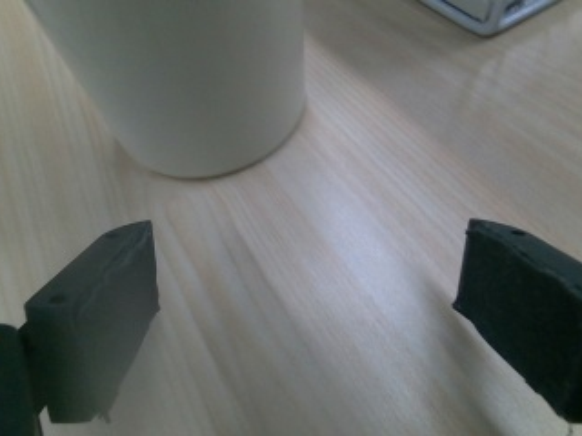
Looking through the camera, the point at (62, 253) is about 143 millimeters away.
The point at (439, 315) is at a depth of 125 millimeters.
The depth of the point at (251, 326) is 127 millimeters.
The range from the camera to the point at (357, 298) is 129 millimeters.
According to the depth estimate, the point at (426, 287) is 129 millimeters from the camera.
